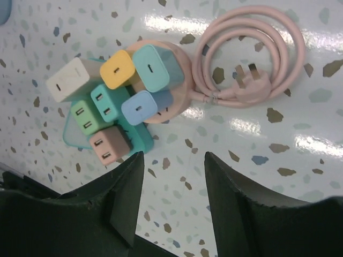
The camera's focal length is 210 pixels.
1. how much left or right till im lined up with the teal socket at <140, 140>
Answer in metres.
Left: 0.046 metres.
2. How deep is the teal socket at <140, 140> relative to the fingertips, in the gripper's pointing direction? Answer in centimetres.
8.9 centimetres.
